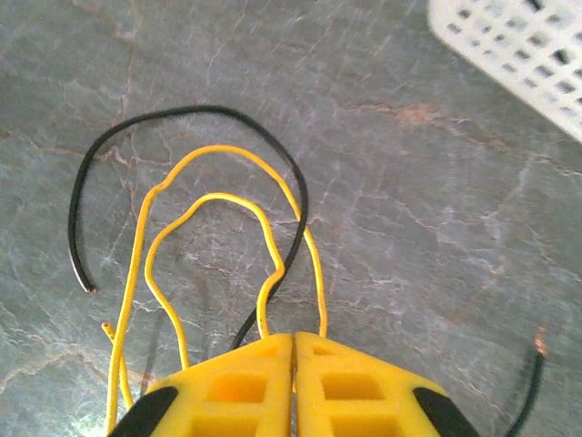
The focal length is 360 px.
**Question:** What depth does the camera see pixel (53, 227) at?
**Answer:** ~168 mm

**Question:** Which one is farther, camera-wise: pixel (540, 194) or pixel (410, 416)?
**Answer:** pixel (540, 194)

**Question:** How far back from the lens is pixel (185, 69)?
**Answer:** ~185 mm

